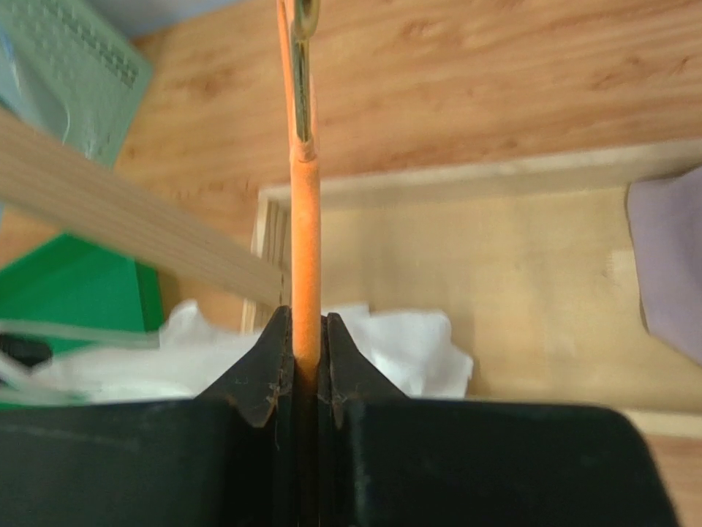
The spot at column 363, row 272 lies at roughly 21 inches from the camera.
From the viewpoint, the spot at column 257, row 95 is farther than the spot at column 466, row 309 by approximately 7 inches.
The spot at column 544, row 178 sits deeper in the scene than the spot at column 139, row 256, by 5 inches.
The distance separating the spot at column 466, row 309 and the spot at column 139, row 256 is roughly 12 inches.
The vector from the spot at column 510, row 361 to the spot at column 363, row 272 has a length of 7 inches.
